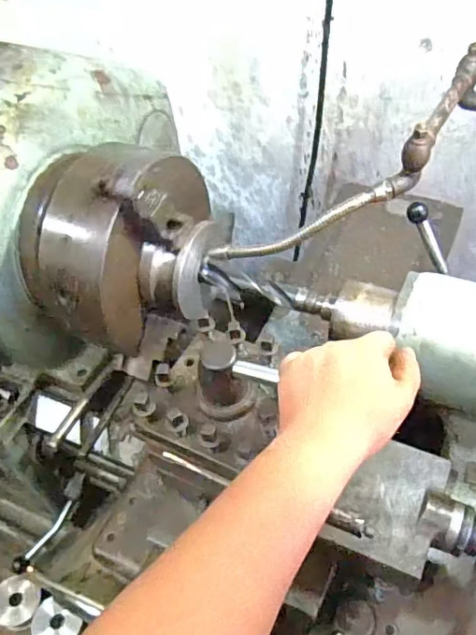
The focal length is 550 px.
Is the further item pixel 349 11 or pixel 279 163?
pixel 279 163

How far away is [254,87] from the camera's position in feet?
4.045

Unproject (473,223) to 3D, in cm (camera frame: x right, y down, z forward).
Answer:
(51.4, -20.2, 121.3)

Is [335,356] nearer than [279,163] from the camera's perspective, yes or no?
Yes

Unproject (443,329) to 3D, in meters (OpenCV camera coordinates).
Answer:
(0.209, 0.014, 0.556)

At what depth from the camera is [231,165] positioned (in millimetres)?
1393

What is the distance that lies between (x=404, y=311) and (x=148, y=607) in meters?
0.386

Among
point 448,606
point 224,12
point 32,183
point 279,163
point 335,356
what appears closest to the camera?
point 335,356

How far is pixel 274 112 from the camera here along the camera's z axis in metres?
1.247

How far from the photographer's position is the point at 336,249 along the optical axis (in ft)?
2.897

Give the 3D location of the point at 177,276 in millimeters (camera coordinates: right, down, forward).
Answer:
(-74, -48, 674)

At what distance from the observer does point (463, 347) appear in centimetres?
54.7

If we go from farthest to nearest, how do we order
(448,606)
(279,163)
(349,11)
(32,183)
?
(279,163) > (349,11) > (32,183) > (448,606)

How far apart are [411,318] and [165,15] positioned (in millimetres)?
944

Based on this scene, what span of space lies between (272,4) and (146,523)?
964 millimetres

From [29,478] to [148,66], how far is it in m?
0.923

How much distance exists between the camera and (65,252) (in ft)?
2.074

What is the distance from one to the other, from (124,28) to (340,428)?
1146 mm

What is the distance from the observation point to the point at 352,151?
1.224 meters

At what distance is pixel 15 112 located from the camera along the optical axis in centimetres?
68.7

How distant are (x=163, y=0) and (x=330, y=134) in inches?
16.96

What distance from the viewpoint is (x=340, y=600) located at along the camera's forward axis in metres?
0.586

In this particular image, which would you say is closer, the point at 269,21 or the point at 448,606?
the point at 448,606
